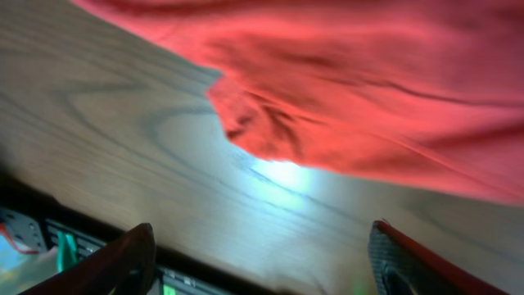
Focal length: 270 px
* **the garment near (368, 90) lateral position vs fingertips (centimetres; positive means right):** 7
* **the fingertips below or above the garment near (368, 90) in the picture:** below
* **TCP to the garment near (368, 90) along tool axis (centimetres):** 10
